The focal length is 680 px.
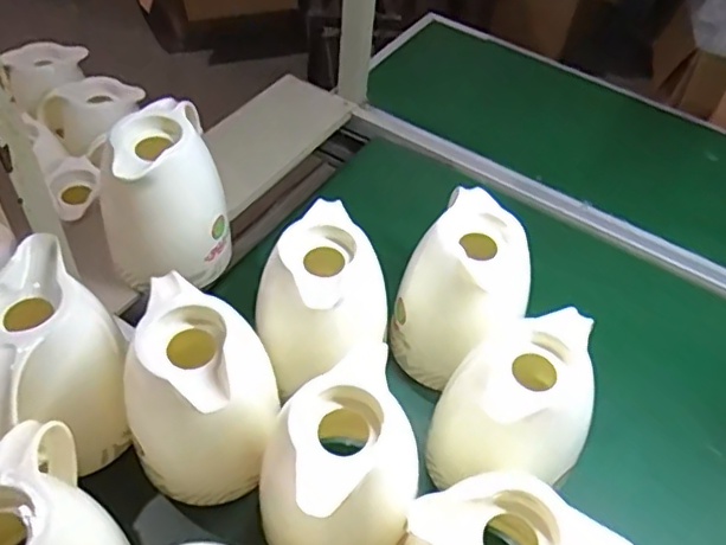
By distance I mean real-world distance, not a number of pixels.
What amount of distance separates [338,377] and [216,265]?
1.151 ft

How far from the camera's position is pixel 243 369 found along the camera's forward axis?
0.60 m

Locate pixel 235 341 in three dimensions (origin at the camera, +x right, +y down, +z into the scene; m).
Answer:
(-0.111, 0.060, 0.592)

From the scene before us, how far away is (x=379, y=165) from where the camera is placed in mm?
1036

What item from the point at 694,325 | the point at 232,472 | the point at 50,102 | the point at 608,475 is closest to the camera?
the point at 232,472

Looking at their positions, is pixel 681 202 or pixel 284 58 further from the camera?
pixel 284 58

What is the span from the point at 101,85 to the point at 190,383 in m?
0.77

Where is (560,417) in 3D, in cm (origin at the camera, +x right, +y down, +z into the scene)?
(17.4, 12.8, 60.0)

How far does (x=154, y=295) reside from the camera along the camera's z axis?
61.0cm

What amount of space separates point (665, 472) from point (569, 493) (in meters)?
0.11

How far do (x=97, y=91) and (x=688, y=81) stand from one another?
2051 mm

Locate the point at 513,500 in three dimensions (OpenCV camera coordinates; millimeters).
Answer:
(115, 174, 521)

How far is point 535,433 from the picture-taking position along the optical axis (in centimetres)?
60.1

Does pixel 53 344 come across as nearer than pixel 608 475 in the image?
Yes

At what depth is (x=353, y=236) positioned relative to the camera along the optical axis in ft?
2.25

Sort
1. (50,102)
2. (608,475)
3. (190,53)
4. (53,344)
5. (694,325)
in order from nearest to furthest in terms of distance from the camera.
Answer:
(53,344)
(608,475)
(694,325)
(50,102)
(190,53)

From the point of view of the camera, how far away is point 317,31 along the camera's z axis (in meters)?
2.58

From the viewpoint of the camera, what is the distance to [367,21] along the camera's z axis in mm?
1074

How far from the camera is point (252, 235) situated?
44.66 inches

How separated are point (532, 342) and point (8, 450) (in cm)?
44.2

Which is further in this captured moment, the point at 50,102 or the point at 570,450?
the point at 50,102

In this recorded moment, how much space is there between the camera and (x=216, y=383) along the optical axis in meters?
0.58

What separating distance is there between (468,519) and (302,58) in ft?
7.62
